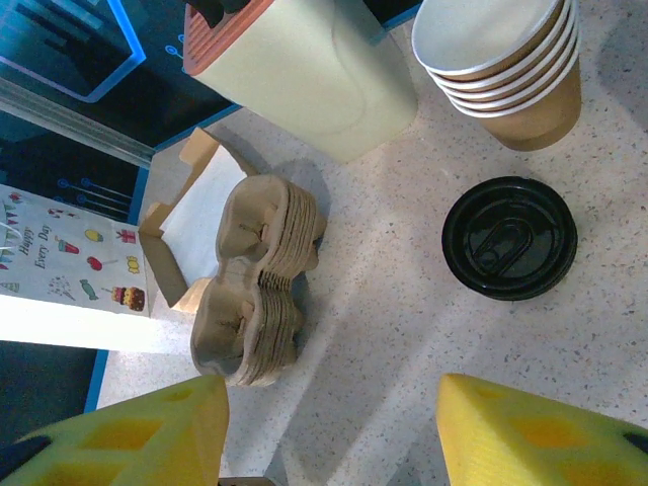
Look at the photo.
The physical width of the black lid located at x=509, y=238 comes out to 9 cm.
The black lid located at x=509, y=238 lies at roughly 30 cm from the camera.
